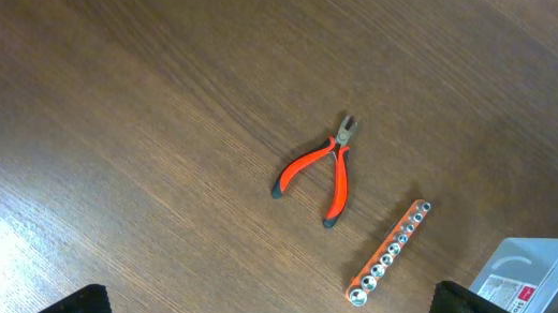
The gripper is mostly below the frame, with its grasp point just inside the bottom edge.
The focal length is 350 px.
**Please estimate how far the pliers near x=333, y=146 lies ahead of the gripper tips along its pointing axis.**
25.2 centimeters

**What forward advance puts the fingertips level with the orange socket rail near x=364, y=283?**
18.1 centimeters

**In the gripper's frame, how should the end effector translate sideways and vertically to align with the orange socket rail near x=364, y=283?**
right: 8.5 centimeters and down: 16.1 centimeters

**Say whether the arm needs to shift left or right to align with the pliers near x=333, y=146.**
right

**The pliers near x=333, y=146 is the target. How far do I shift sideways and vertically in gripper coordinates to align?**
right: 5.8 centimeters and down: 5.0 centimeters

